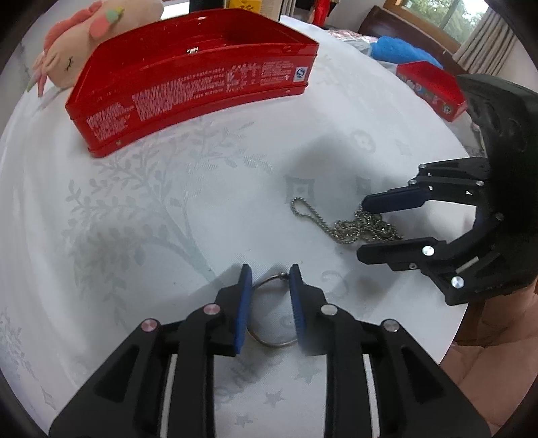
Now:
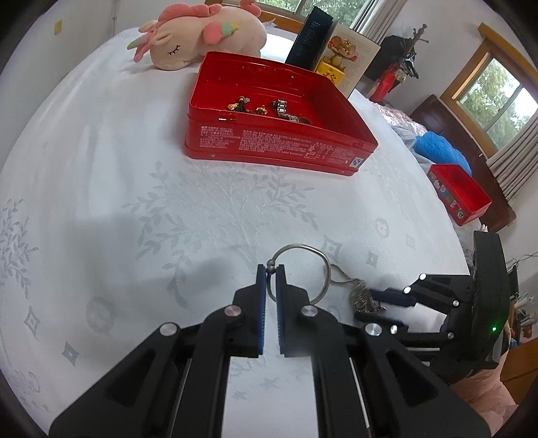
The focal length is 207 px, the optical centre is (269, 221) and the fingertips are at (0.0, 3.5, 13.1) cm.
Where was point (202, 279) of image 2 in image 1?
[142, 300]
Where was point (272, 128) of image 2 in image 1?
[165, 75]
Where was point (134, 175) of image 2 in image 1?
[54, 210]
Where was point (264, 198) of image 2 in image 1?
[188, 162]
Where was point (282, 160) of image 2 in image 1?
[201, 107]
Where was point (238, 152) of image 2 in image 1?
[143, 124]
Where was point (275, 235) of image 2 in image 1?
[213, 201]
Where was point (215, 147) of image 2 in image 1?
[115, 132]
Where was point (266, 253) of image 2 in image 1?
[206, 232]
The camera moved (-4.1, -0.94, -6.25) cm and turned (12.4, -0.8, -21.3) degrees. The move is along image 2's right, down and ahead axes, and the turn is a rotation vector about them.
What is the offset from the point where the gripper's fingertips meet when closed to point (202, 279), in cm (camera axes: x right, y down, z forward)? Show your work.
Match in image 1: (142, 300)
Lens distortion: too large to triangulate
Estimated depth ≈ 16.2 cm
Right of the camera ≈ -5.6 cm
Down from the camera ≈ 4.8 cm
From the fingertips = (right, down, depth) - fingertips = (-5.6, 4.8, 16.2) - (0.0, 3.5, 13.1) = (-5.6, 1.3, 3.1) cm
Would closing now pinch that exact spot? no
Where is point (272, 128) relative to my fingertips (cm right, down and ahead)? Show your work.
Match in image 1: (165, 75)
Lens distortion: too large to triangulate
Estimated depth ≈ 20.2 cm
Right of the camera ≈ 0.3 cm
Down from the camera ≈ -9.7 cm
From the fingertips = (right, down, depth) - fingertips = (0.3, -9.7, 20.2) - (0.0, 3.5, 13.1) = (0.3, -13.2, 7.1) cm
Would closing now pinch that exact spot? no
